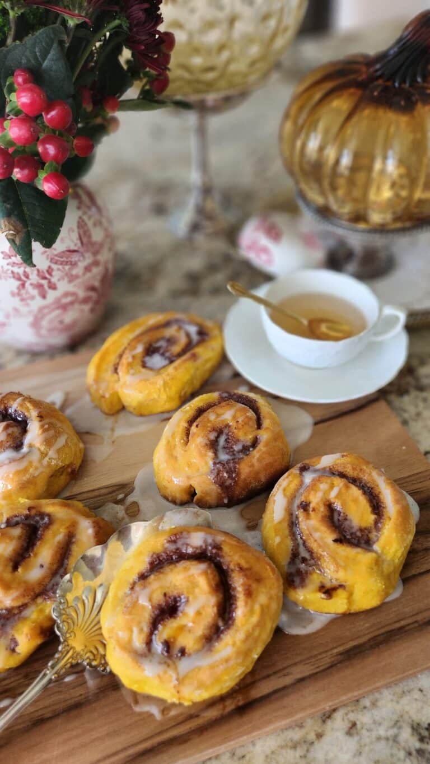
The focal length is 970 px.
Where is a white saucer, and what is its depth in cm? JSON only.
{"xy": [299, 377], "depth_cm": 71.0}
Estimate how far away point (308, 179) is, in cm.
77.7
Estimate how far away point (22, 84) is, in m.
0.57
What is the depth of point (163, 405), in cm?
68.5
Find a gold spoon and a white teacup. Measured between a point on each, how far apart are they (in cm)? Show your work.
Gold spoon: pixel (311, 324), depth ≈ 72.6 cm
White teacup: pixel (337, 288), depth ≈ 74.0 cm
Gap in the image plane ≈ 3.5 cm
Depth gap = 74.0 - 72.6 = 1.4 cm
Straight-line distance = sqrt(gap in the image plane^2 + depth gap^2) = sqrt(3.5^2 + 1.4^2) = 3.8 cm
